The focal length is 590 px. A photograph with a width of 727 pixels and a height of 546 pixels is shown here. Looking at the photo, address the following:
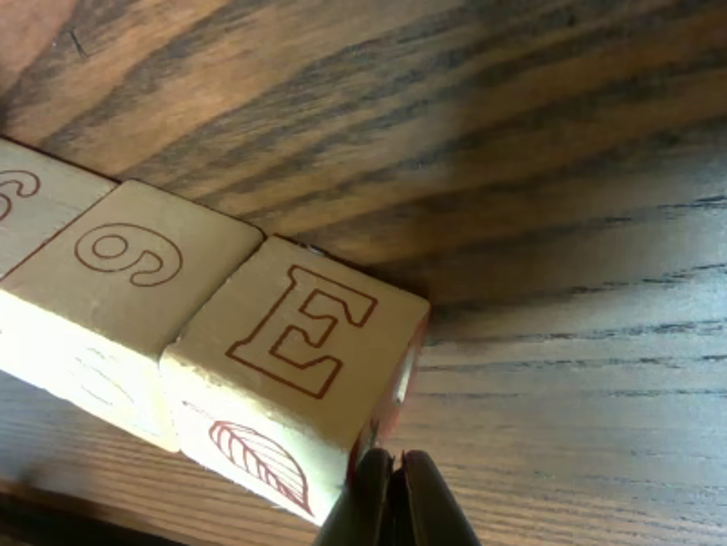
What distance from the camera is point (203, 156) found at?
0.10 metres

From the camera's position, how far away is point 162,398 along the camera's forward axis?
0.301 ft

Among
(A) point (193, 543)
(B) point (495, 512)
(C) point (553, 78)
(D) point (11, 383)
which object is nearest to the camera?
(C) point (553, 78)

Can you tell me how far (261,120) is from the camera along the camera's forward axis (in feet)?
0.29

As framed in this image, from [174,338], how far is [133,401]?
1.8cm

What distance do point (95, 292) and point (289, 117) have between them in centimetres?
4.0

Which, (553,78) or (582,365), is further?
(582,365)

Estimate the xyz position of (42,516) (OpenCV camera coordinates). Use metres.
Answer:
(-0.173, 0.132, 0.327)

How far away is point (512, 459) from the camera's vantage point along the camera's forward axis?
4.77 inches

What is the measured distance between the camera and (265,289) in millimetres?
95

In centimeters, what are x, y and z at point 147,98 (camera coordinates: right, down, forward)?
(-3.4, -2.8, 9.5)

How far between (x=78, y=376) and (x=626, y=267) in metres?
0.09

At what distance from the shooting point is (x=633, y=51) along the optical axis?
61 mm

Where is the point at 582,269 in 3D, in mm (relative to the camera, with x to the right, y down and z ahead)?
(31, -1, 83)

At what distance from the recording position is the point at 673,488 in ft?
0.35

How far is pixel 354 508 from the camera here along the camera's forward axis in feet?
0.24

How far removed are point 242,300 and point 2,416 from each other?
0.21 meters

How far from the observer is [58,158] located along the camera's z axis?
11.6cm

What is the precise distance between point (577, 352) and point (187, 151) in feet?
0.24

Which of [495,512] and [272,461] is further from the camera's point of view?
[495,512]

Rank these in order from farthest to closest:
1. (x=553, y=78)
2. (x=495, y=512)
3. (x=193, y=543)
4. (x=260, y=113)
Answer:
(x=193, y=543) > (x=495, y=512) > (x=260, y=113) > (x=553, y=78)

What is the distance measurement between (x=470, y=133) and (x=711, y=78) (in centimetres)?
2.8

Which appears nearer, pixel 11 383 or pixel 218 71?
pixel 218 71
